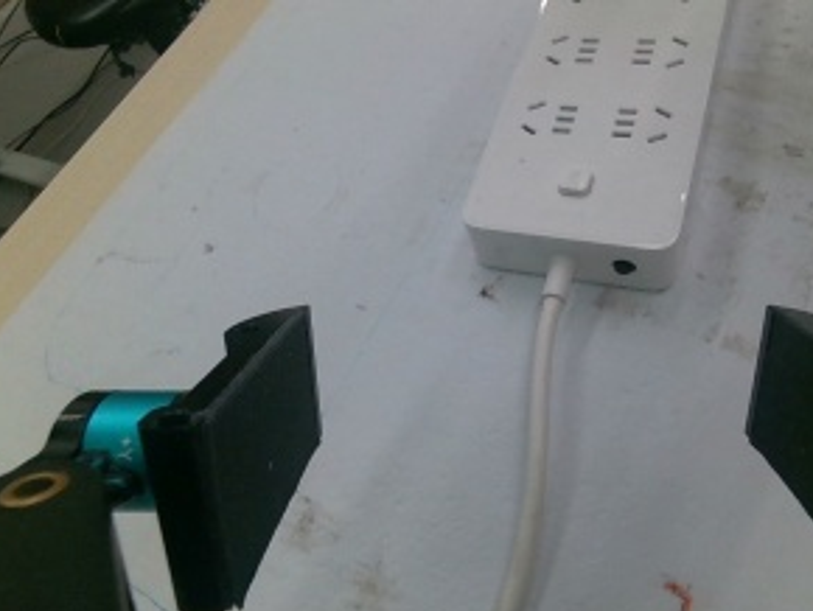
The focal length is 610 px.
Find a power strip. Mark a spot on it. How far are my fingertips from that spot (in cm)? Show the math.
Where the fingertips would meet: at (531, 376), depth ≈ 11.4 cm
Power strip: at (581, 189), depth ≈ 23.7 cm
Ahead = object depth − fingertip depth = 23.7 − 11.4 = 12.3 cm
Right of the fingertips ≈ 3.0 cm
Down from the fingertips ≈ -6.5 cm
Distance = √(ahead² + right² + down²) = √(12.3² + 3.0² + (-6.5)²) = 14.2 cm
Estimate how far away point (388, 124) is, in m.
0.325
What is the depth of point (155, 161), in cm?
35.8
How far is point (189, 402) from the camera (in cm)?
7.6
